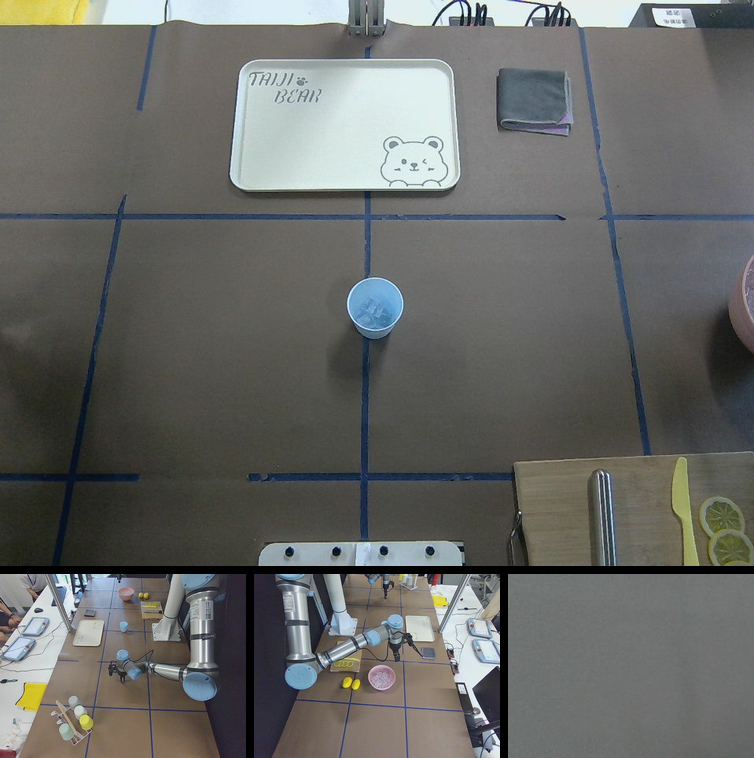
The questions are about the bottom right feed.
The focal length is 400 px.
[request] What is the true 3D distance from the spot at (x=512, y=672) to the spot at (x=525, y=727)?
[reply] 2.3 centimetres.
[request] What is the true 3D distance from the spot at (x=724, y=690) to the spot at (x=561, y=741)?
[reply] 6.7 centimetres.
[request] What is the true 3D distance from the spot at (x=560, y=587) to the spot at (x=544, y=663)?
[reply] 3.1 centimetres.
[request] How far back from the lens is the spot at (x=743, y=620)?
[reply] 15.5 centimetres.
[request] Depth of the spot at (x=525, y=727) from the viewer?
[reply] 15.8 centimetres.
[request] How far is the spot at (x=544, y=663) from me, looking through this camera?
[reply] 16.0 centimetres.
